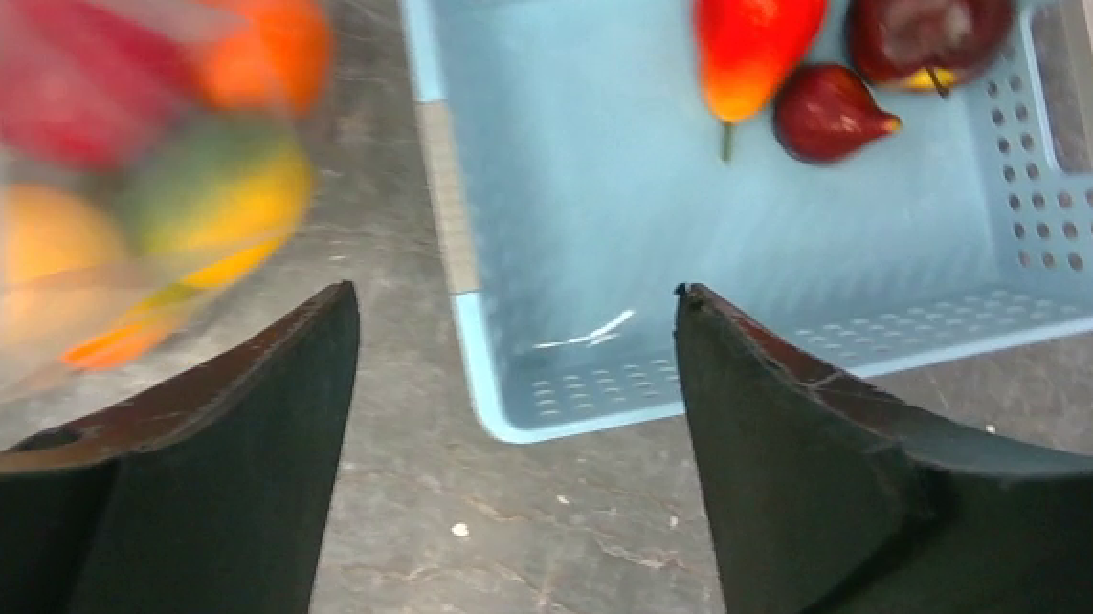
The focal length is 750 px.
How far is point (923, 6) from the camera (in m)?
0.334
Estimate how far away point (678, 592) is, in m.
0.389
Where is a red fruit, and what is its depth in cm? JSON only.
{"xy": [827, 115], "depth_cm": 35.4}
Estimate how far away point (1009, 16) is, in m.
0.338
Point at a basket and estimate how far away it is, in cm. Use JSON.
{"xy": [952, 243], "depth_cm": 39.5}
